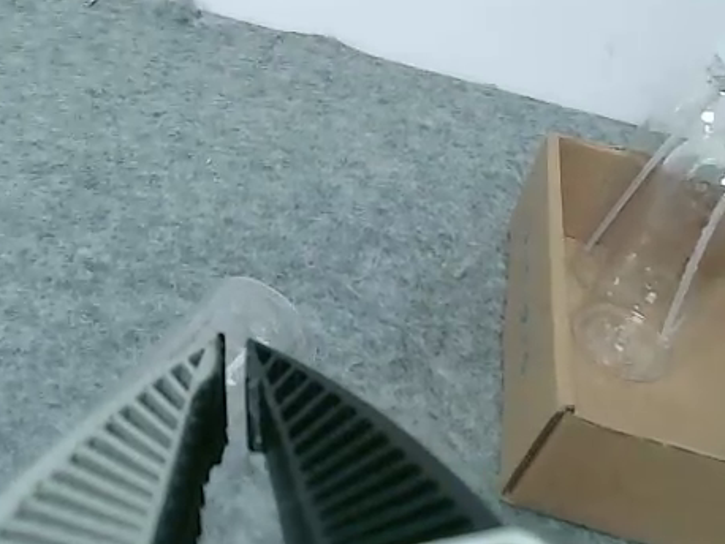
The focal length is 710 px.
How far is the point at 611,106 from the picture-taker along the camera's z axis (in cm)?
46.4

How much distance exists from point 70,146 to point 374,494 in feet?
0.983

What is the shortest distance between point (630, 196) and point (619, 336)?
0.215 ft

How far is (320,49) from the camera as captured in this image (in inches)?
17.88

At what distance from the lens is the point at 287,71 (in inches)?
16.81

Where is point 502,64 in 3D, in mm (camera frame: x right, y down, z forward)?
(89, -133, 459)

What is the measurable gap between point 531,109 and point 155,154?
0.239 meters

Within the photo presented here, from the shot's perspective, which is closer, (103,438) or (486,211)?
(103,438)

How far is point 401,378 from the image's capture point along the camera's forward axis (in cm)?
27.4

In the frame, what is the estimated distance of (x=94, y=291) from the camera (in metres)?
0.274

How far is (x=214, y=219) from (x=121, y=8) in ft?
0.710

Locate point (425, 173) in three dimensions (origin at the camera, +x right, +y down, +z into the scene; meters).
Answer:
(0.033, -0.052, 0.379)

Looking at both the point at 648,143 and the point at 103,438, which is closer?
the point at 103,438

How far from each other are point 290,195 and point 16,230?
4.85 inches

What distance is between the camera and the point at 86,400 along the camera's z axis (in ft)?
0.781

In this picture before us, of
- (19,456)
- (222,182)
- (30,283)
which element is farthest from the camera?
(222,182)

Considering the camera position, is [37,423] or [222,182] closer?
[37,423]

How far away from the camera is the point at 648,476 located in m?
0.215

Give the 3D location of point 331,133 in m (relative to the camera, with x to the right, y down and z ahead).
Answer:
(-0.017, -0.076, 0.388)

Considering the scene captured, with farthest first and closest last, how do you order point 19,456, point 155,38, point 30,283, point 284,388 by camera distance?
point 155,38 → point 30,283 → point 19,456 → point 284,388

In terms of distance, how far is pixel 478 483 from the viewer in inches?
9.77

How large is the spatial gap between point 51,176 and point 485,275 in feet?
0.668

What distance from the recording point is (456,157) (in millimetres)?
395
